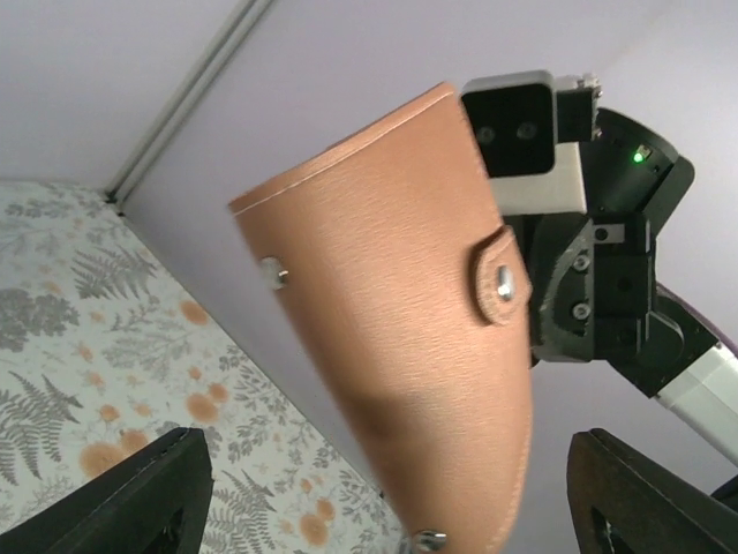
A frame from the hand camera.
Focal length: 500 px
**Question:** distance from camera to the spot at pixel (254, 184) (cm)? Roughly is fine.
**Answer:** Around 79 centimetres.

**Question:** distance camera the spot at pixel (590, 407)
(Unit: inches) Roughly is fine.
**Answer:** Around 28 inches.

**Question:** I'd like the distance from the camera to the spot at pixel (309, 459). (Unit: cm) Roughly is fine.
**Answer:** Around 67 centimetres.

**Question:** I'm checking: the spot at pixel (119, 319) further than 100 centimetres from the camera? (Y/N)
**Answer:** N.

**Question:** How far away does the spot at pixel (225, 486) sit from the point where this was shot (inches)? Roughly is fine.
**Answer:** Around 21 inches.

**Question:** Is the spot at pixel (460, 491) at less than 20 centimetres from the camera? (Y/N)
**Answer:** Y.

